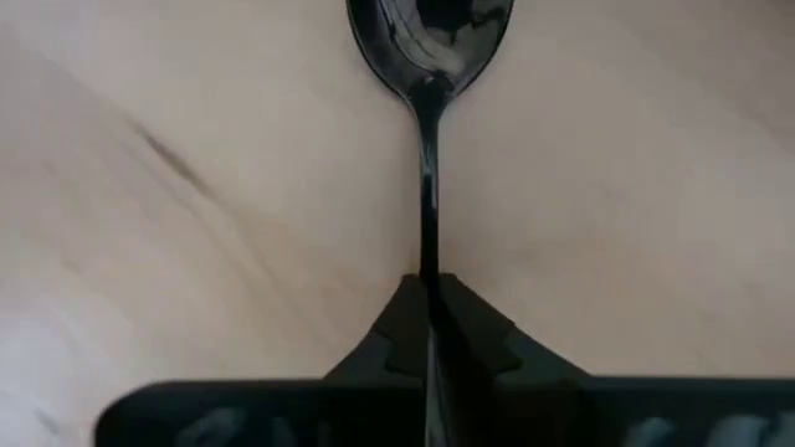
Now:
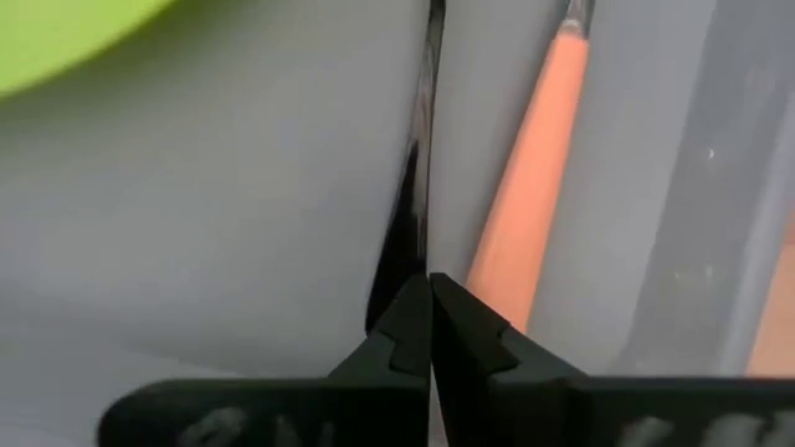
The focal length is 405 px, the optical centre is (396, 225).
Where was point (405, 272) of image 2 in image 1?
moved
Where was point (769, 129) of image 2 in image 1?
out of view
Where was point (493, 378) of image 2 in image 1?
on the gripper
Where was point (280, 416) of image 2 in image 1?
on the gripper
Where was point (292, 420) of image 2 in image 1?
on the gripper
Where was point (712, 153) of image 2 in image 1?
out of view
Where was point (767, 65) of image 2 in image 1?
out of view
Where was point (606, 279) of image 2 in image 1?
out of view
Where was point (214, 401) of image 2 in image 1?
on the gripper
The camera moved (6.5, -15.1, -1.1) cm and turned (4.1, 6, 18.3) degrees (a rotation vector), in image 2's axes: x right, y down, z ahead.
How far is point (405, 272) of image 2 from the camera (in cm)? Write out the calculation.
Same point in image 1: it moved, so can't triangulate
Depth by eye ≈ 11.6 cm
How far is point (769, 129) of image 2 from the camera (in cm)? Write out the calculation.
Same point in image 1: out of view, so can't triangulate
Depth by eye ≈ 12.1 cm
